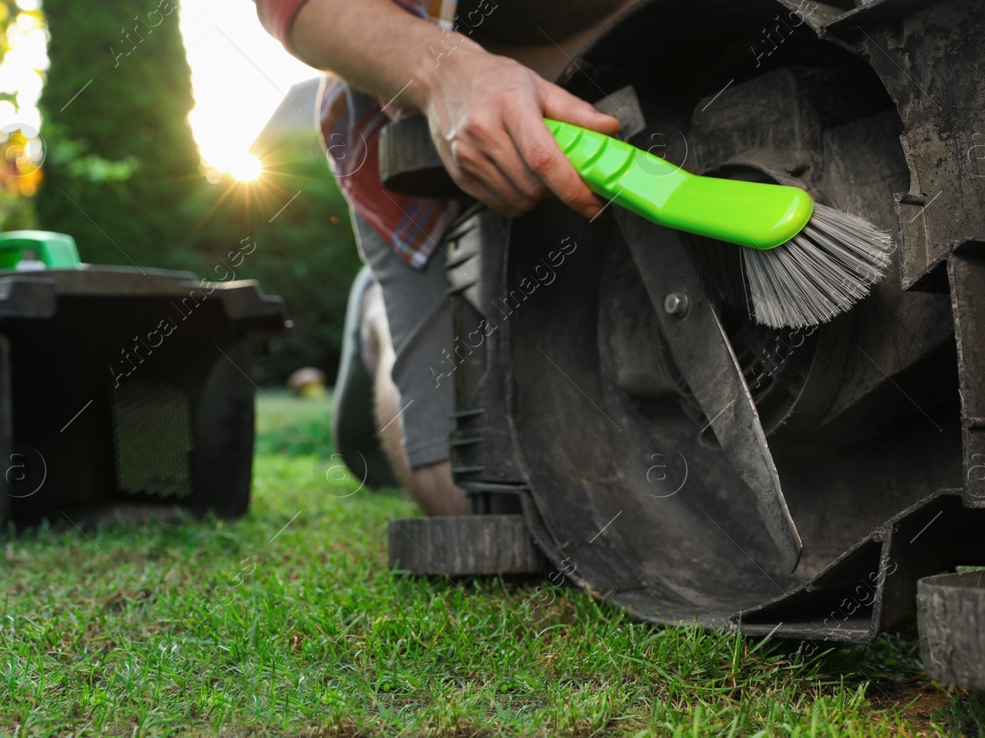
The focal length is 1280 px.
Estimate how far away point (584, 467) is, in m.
1.044
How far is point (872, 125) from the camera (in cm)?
86.0
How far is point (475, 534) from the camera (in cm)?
102.8
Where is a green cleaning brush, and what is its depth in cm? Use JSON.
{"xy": [748, 218], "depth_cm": 84.3}
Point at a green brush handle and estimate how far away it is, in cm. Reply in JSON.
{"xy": [684, 191], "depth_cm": 87.4}
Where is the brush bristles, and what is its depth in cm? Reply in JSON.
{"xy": [817, 270], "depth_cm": 83.0}
